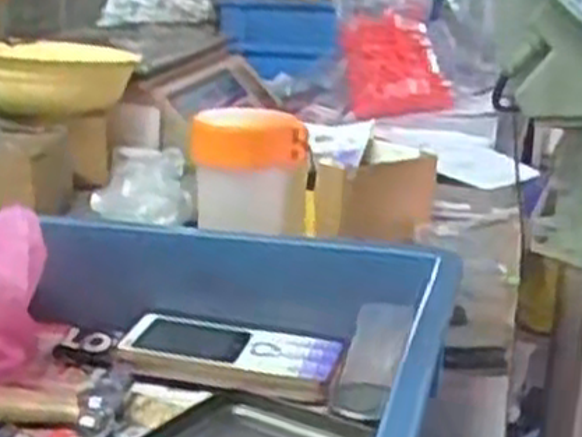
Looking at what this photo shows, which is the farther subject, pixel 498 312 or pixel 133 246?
pixel 498 312

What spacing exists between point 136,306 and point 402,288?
166 millimetres

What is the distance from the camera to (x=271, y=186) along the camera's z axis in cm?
67.7

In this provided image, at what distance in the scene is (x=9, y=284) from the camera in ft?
1.579

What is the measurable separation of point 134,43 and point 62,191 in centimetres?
69.4

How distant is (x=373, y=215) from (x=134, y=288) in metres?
0.268

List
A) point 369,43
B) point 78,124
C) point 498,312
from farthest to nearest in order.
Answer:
1. point 369,43
2. point 78,124
3. point 498,312

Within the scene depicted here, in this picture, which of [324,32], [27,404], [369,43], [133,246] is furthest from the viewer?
[324,32]

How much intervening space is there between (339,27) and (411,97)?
0.504 ft

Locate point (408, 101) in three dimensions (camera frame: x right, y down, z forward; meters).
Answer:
(0.150, -0.151, 1.348)

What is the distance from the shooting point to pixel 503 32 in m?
0.686

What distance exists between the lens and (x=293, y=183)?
2.232ft

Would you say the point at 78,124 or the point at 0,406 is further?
the point at 78,124

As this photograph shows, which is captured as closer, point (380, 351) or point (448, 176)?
point (380, 351)

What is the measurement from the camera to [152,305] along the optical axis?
629mm

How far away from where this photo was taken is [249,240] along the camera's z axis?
604 millimetres

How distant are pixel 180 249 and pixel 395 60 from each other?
75.6cm

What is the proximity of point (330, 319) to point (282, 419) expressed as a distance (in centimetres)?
9.4

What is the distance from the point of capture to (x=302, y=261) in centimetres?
59.2

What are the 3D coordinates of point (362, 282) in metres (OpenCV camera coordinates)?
(0.040, 0.036, 0.588)

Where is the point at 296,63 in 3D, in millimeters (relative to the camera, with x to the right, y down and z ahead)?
(8, -227, 1527)

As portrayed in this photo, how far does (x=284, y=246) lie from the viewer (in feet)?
1.943

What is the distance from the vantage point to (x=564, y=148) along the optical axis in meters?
0.716
